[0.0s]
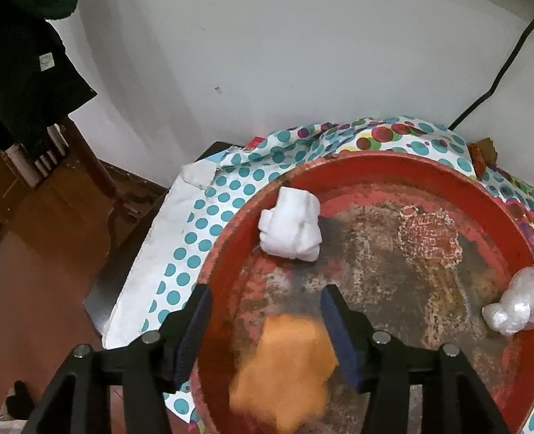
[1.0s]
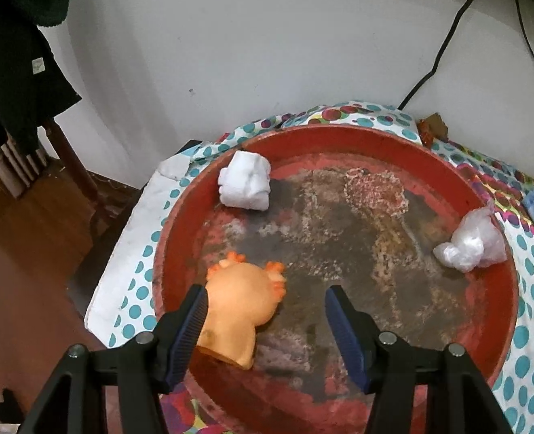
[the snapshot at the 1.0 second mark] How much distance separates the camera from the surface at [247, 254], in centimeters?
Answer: 22.1
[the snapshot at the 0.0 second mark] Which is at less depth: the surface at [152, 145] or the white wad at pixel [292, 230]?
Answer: white wad at pixel [292, 230]
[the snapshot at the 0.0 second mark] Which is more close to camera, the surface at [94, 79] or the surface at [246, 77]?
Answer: surface at [246, 77]
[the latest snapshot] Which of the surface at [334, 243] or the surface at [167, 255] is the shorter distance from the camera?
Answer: surface at [167, 255]
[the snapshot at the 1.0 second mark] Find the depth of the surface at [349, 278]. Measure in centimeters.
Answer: 19.8
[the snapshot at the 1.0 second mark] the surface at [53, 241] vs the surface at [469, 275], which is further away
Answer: surface at [53, 241]
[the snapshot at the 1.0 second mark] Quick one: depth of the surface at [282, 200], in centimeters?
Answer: 26.0
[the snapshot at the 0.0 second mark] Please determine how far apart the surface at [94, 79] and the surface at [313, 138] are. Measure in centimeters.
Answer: 87.4
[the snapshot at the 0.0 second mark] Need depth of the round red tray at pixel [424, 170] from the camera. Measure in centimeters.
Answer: 22.4
